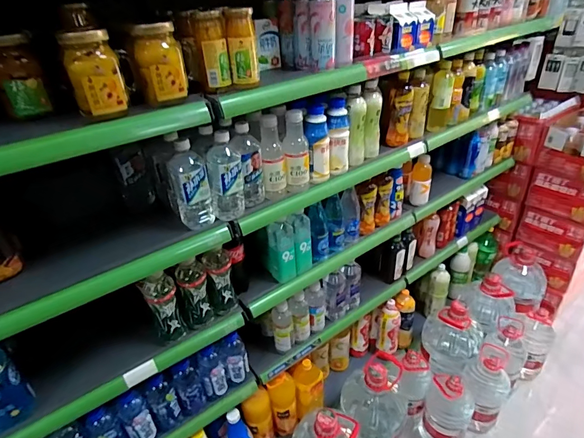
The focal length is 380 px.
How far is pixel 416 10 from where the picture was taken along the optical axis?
95.3 cm

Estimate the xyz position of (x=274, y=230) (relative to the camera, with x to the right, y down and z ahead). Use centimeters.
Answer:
(-4.6, 3.1, 97.9)

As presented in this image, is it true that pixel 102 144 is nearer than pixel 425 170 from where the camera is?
Yes

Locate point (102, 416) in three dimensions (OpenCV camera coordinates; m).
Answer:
(-0.444, 0.462, 0.877)

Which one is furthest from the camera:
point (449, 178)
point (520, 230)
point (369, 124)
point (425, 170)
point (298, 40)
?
point (520, 230)

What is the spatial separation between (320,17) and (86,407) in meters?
0.960

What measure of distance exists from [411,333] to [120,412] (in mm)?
1189

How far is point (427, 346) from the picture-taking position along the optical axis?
151.4 cm

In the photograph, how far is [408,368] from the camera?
1.351 metres

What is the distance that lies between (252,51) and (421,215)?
2.964ft

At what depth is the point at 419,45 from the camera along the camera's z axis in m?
0.980

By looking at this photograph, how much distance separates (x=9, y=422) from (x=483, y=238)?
185.6 centimetres

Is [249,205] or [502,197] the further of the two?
[502,197]

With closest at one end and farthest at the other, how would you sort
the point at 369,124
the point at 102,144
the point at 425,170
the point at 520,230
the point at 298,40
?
the point at 102,144
the point at 298,40
the point at 369,124
the point at 425,170
the point at 520,230

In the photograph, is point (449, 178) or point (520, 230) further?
point (520, 230)

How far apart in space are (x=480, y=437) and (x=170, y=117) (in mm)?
1534

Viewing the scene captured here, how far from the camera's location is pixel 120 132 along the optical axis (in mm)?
618

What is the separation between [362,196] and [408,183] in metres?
0.310

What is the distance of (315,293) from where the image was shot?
1.191 metres

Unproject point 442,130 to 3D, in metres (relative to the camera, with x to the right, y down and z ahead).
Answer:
(0.493, -0.289, 1.226)

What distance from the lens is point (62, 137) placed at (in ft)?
1.799

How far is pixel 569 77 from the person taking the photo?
1657mm

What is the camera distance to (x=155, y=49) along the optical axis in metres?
0.639
